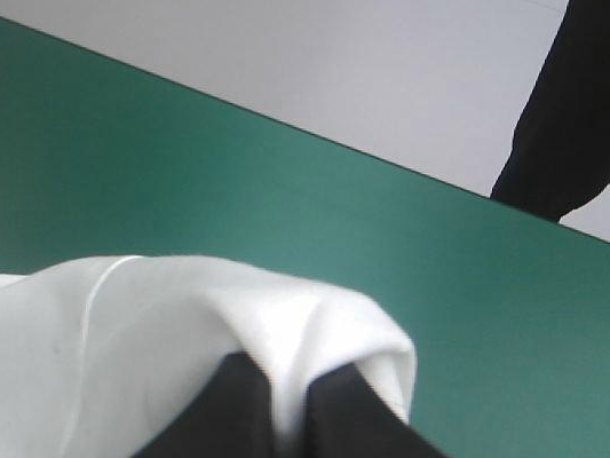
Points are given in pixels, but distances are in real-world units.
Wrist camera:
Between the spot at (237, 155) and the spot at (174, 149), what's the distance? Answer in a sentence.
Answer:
A string stretched from the spot at (237, 155) to the spot at (174, 149) would measure 4.3cm.
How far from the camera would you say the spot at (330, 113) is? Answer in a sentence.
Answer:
The depth of the spot at (330, 113) is 137.1cm.
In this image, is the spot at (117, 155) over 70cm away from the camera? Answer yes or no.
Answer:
no
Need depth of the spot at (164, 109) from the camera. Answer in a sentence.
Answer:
In camera coordinates, the spot at (164, 109) has a depth of 39.7cm.
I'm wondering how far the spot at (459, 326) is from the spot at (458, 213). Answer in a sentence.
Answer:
A string stretched from the spot at (458, 213) to the spot at (459, 326) would measure 8.5cm.
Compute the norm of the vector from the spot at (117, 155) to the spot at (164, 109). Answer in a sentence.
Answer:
The 3D distance between the spot at (117, 155) and the spot at (164, 109) comes to 5.3cm.
